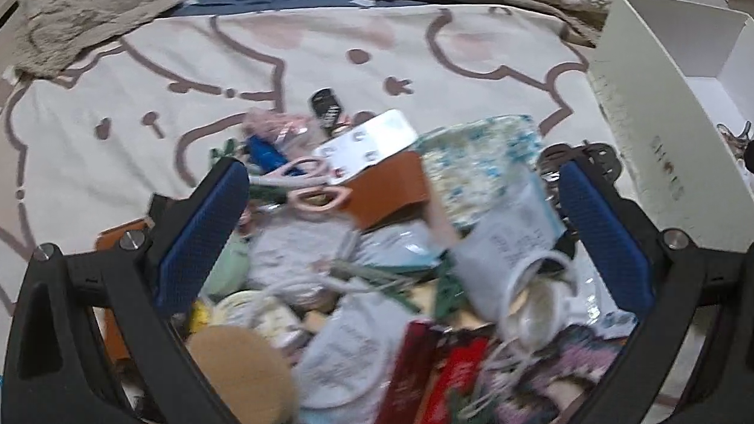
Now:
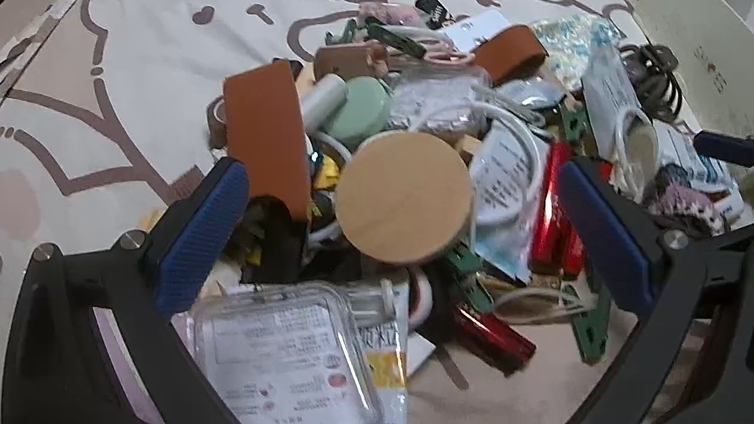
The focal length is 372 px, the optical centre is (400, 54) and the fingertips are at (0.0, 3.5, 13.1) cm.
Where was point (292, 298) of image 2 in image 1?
out of view
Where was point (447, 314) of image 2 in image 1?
out of view
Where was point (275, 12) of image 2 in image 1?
[168, 122]
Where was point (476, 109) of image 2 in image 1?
[322, 284]
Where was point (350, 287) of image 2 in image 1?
out of view
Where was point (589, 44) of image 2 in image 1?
[501, 160]
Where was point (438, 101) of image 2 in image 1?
[299, 257]
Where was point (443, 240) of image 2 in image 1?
out of view
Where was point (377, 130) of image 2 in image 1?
[233, 289]
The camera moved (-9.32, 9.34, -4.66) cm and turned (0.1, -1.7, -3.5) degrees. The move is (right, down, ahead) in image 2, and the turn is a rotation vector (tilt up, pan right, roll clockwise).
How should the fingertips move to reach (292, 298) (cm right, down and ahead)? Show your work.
Match in image 1: out of view, so can't triangulate
Depth ≈ 11.9 cm
Right of the camera ≈ -4.3 cm
Down from the camera ≈ 9.6 cm
Offset = (right, down, depth) - fingertips = (-4.3, 9.6, 11.9) - (0.0, 3.5, 13.1) = (-4.3, 6.1, -1.2) cm
Between the fingers? no
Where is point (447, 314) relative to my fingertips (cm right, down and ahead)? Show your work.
Match in image 1: out of view, so can't triangulate
Depth ≈ 14.8 cm
Right of the camera ≈ 2.3 cm
Down from the camera ≈ 12.7 cm
Offset = (right, down, depth) - fingertips = (2.3, 12.7, 14.8) - (0.0, 3.5, 13.1) = (2.3, 9.2, 1.7) cm
Between the fingers? no
